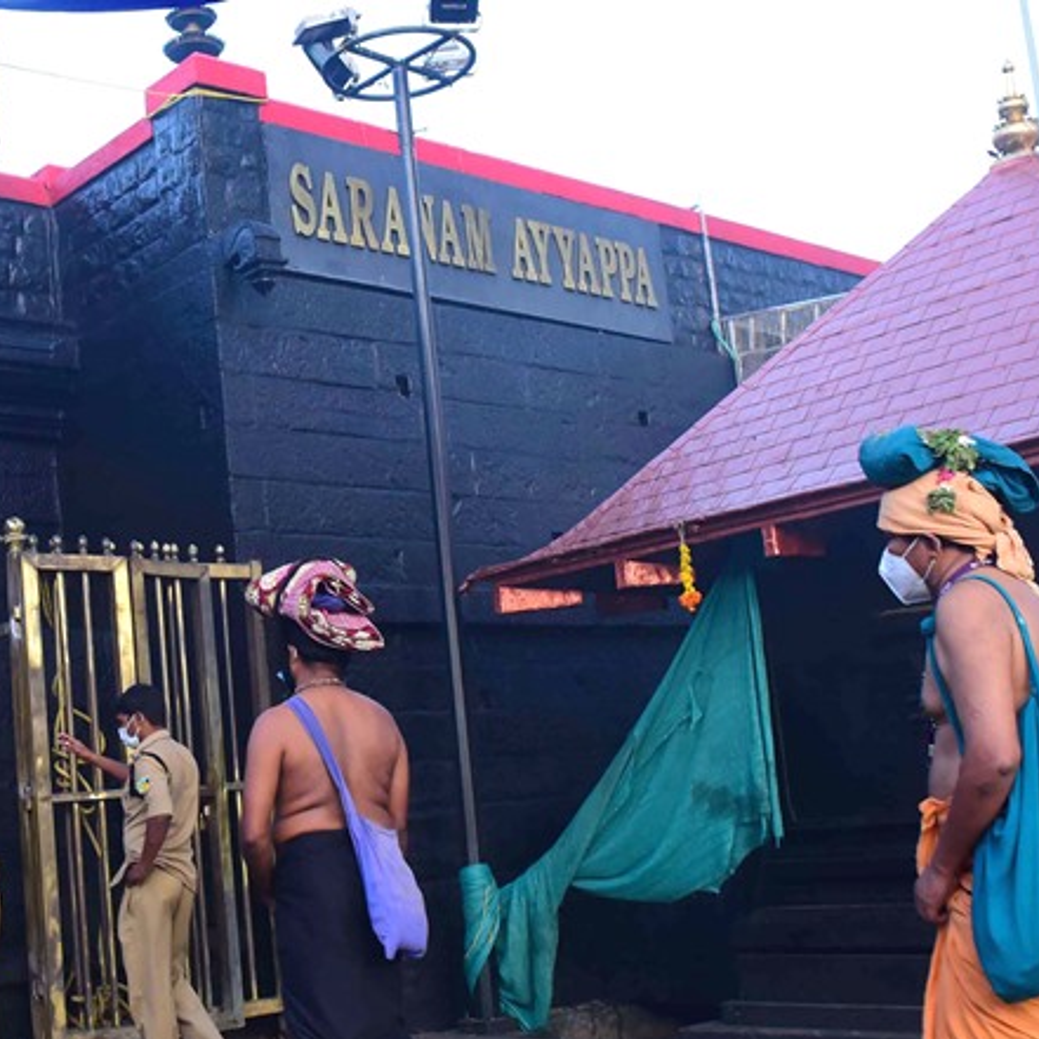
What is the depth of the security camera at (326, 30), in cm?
813.3
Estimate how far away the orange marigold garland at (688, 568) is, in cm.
734.8
